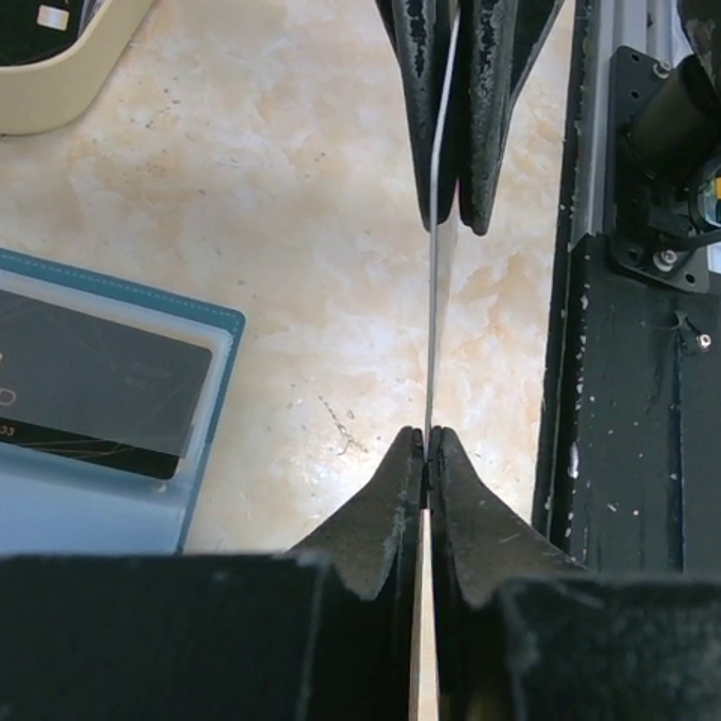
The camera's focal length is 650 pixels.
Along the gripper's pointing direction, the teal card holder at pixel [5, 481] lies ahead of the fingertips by 29 millimeters.
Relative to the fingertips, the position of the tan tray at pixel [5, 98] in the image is higher.
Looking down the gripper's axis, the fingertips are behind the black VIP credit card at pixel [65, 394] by 61 millimeters.
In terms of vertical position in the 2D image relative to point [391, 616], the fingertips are further up.
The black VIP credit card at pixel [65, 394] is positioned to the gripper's left.
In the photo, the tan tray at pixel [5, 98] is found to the left of the gripper.
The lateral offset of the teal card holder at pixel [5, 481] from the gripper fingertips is 144 millimeters to the left.
